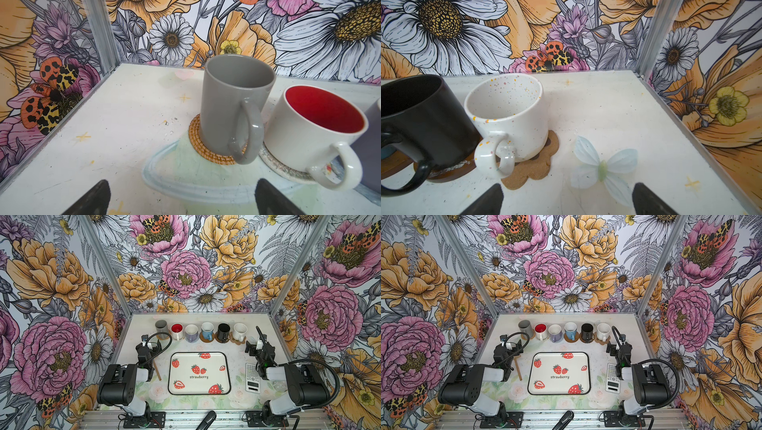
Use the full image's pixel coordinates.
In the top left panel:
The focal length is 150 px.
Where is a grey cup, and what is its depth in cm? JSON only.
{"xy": [234, 103], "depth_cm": 15.7}
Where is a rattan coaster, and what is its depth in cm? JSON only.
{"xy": [208, 153], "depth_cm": 22.5}
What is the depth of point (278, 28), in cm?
37.2
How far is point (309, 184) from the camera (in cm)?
20.0
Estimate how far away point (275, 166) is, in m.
0.209
